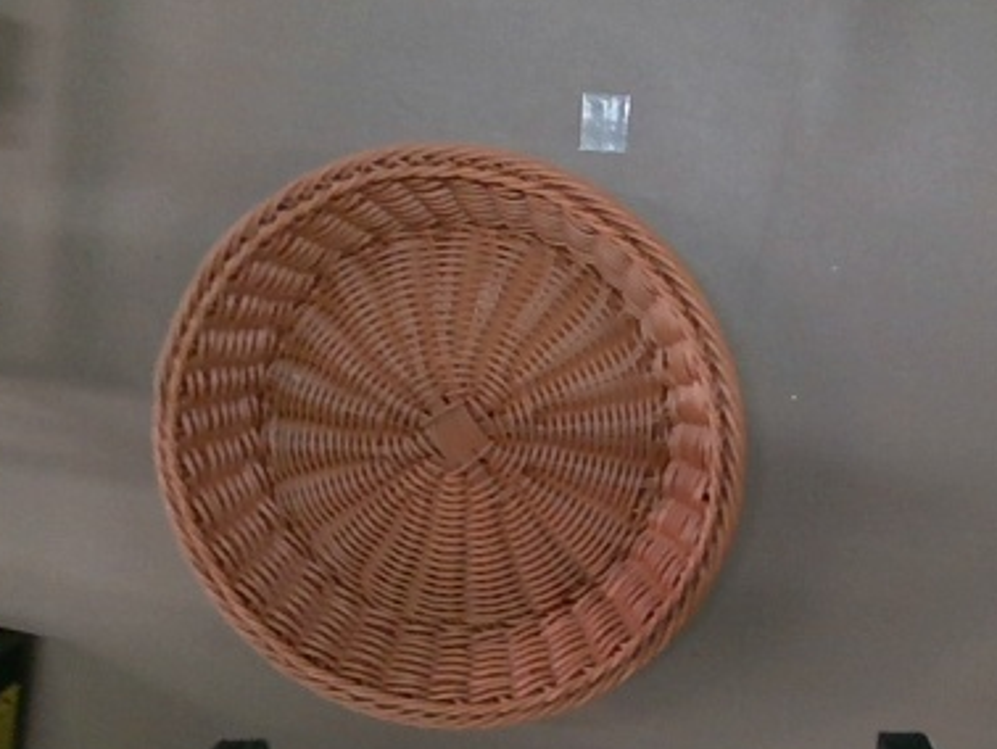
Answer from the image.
Measure how far the round reddish-brown wicker basket located at x=452, y=433 is from the gripper's fingertips.
a) 635mm b) 391mm
=> b)
